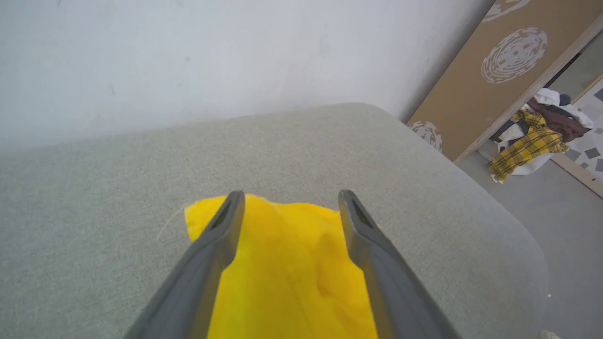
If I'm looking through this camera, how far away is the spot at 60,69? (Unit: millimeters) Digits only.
320
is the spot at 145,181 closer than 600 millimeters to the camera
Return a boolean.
true
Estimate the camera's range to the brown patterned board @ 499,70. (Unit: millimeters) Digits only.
840
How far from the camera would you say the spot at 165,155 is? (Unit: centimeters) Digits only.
29.3
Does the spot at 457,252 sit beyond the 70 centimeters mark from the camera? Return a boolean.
false
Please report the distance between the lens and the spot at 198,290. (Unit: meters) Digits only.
0.061
